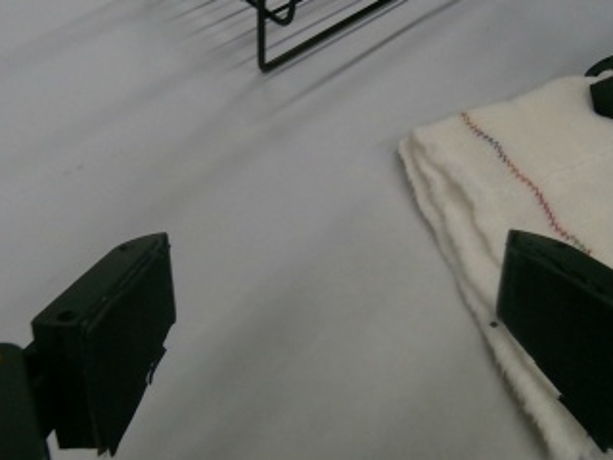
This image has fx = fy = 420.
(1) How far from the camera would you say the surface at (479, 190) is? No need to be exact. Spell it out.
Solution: nineteen centimetres
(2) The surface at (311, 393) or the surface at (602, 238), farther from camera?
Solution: the surface at (602, 238)
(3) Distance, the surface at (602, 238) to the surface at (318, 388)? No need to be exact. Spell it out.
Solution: fourteen centimetres
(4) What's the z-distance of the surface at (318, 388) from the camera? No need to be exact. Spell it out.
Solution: fifteen centimetres
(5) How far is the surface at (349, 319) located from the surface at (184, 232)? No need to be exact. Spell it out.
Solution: eight centimetres
